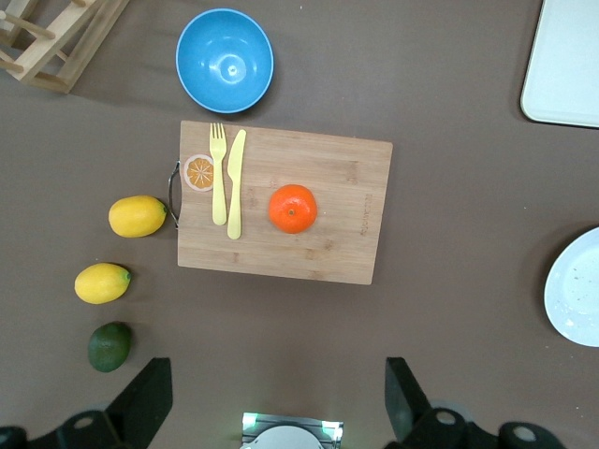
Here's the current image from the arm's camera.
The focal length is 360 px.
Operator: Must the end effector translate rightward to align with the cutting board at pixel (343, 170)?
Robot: yep
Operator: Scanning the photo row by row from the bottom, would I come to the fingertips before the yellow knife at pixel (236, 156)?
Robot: yep
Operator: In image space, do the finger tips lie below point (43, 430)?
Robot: nope
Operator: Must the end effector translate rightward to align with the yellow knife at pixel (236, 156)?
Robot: nope
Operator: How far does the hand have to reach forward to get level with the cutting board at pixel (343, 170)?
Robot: 422 millimetres
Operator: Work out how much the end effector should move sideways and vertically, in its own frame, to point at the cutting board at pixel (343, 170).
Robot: right 75 millimetres, up 117 millimetres
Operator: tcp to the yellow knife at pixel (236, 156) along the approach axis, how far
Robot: 415 millimetres
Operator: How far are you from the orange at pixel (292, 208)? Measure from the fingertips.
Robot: 377 millimetres
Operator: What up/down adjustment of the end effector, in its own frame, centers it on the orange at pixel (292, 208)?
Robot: up 60 millimetres
